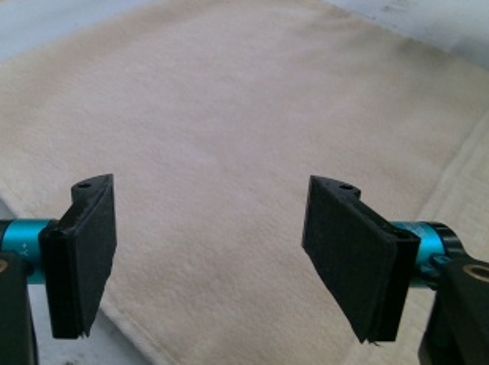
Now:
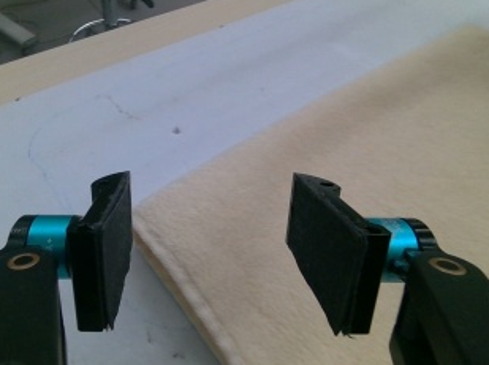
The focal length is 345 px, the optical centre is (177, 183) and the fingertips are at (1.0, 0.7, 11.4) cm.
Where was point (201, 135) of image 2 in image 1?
[15, 58]
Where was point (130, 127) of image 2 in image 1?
out of view
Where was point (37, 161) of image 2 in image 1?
out of view
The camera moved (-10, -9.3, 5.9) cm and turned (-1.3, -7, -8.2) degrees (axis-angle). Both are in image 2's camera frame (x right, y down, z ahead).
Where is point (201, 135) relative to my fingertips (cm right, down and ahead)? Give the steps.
In image 1: (15, 58)
Lens distortion: small
Corrected for the turn = (15, 58) rotated by (1.3, 7, 8.2) degrees = (81, 37)
Parallax in x = 81 - 201 = -120 px
Pixels from centre = 81 - 177 = -96 px
Depth = (focal length * move right - pixels from centre * move ahead) / parallax = (345 * (-10) - (-96) * 5.9) / (-120) = (-3450 - (-566.4)) / (-120) = -2883.6 / (-120) = 24.0 cm
Right of the camera = (x - centre x) * depth / focal length = (201 - 177) * 24.0 / 345 = 1.7 cm
Down from the camera = (y - centre y) * depth / focal length = (135 - 183) * 24.0 / 345 = -3.3 cm
From the fingertips = (right, down, depth) - fingertips = (1.7, -3.3, 24.0) - (1.0, 0.7, 11.4) = (0.7, -4.0, 12.6) cm
If I closed now, would that point be between the fingertips? no
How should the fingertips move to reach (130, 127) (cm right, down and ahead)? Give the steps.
In image 1: out of view, so can't triangulate
Depth by eye: about 24.3 cm
Right of the camera = (x - centre x) * depth / focal length = (130 - 177) * 24.3 / 345 = -3.3 cm
Down from the camera = (y - centre y) * depth / focal length = (127 - 183) * 24.3 / 345 = -3.9 cm
From the fingertips = (right, down, depth) - fingertips = (-3.3, -3.9, 24.3) - (1.0, 0.7, 11.4) = (-4.3, -4.6, 12.9) cm
If I closed now, would that point be between the fingertips? no
